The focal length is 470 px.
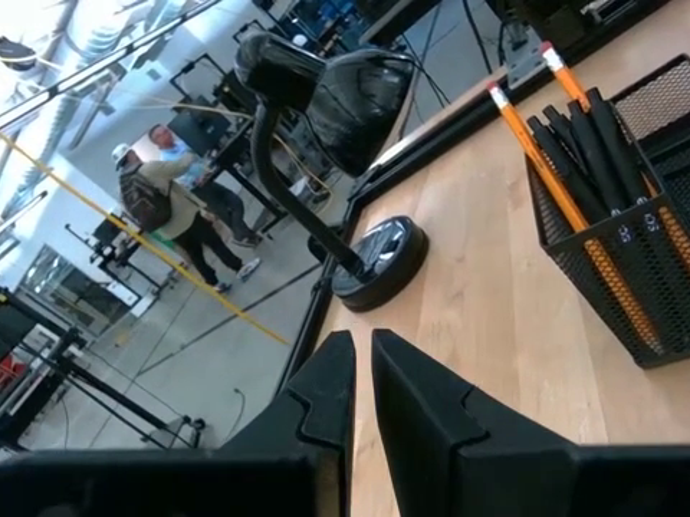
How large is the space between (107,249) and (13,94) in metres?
1.557

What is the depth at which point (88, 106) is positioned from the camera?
428.1 centimetres

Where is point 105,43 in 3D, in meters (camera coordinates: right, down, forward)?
(-2.308, -2.073, 4.329)

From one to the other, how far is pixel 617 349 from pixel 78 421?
362.0cm

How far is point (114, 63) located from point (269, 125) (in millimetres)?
4812

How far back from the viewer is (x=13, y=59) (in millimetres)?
3792

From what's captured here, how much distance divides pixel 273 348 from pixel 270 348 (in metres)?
0.028

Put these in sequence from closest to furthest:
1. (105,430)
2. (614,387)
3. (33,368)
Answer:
(614,387)
(33,368)
(105,430)

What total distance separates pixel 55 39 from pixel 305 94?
4.913 m

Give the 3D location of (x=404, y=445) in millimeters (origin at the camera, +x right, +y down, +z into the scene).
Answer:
(10, 32, 80)

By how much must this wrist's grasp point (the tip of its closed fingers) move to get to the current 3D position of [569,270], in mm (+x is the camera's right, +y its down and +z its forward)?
(105, -14, 120)

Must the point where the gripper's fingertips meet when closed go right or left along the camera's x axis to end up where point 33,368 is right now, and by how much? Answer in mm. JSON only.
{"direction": "left", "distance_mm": 1640}

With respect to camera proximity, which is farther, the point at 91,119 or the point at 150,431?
the point at 91,119

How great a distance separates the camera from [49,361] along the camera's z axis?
2319mm

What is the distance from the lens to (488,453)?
2.13 inches

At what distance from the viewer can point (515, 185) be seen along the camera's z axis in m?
0.476

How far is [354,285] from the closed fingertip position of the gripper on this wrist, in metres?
0.410

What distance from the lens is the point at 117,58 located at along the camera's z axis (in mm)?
4380

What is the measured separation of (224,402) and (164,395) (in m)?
1.138

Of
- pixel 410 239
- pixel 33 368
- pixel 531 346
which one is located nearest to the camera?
pixel 531 346

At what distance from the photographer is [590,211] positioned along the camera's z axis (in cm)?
23.8

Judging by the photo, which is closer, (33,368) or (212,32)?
(33,368)

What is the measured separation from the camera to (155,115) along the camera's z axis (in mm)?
4550

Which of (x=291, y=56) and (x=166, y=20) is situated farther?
(x=166, y=20)

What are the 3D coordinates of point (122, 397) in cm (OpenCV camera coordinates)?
(-137.8, 86.0, 277.9)

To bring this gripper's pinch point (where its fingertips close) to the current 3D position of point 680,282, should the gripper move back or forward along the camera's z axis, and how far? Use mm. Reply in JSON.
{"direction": "forward", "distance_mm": 111}

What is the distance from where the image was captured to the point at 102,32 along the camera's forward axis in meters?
4.324
